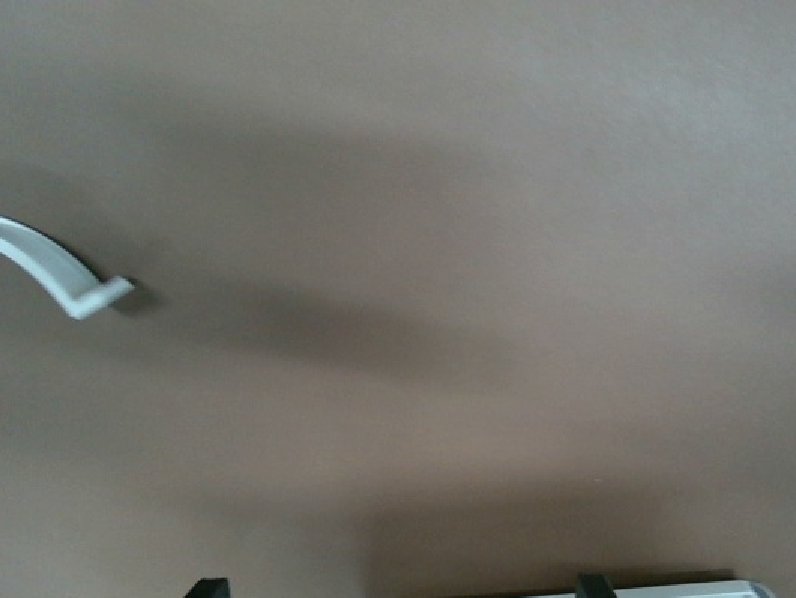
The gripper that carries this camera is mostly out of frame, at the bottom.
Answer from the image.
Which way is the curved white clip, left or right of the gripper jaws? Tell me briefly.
I'm going with left.
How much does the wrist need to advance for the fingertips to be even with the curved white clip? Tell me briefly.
The curved white clip is 6.0 inches ahead.
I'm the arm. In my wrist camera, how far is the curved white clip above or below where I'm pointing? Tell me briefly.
A correction of 4.4 inches up.
